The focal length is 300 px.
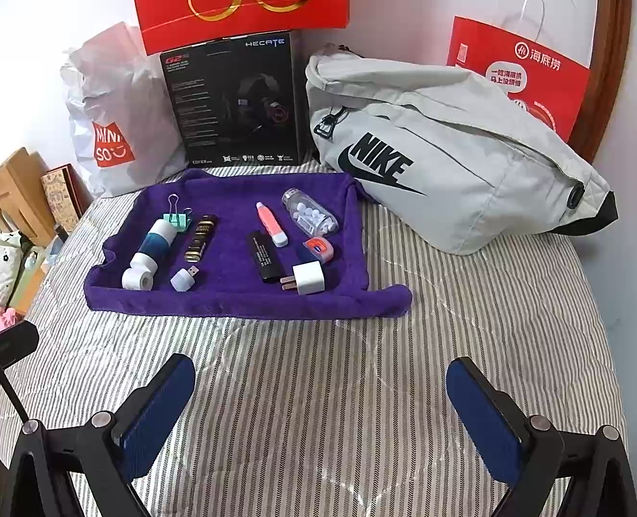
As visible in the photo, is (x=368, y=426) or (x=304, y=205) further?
(x=304, y=205)

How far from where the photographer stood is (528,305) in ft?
0.950

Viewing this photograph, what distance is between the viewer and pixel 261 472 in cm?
19.6

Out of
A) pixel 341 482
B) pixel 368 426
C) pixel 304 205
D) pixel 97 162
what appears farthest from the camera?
pixel 97 162

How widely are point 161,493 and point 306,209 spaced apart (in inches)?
13.53

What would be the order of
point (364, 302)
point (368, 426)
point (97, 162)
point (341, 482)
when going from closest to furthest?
point (341, 482)
point (368, 426)
point (364, 302)
point (97, 162)

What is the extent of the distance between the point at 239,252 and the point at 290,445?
227 millimetres

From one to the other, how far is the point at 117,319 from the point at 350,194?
33.4 cm

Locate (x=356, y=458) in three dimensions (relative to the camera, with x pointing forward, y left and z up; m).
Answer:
(0.203, -0.032, -0.165)

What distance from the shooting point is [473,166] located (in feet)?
0.852

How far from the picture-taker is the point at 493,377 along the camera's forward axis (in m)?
0.239

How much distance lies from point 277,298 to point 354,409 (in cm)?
12.4

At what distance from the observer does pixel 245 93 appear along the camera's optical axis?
1.254 ft

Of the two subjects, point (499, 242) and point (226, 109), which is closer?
point (499, 242)

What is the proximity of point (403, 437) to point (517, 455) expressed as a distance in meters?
0.191

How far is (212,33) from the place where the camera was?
0.305m

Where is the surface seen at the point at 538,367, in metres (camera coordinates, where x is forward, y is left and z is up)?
(0.238, -0.239, -0.114)

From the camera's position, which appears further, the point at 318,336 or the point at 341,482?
the point at 318,336

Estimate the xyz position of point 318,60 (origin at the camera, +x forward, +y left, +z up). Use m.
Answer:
(0.346, 0.001, 0.278)

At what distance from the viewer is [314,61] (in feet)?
1.124

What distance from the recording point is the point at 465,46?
28.7cm

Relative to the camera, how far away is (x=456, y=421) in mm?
217

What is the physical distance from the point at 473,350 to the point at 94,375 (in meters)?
0.419
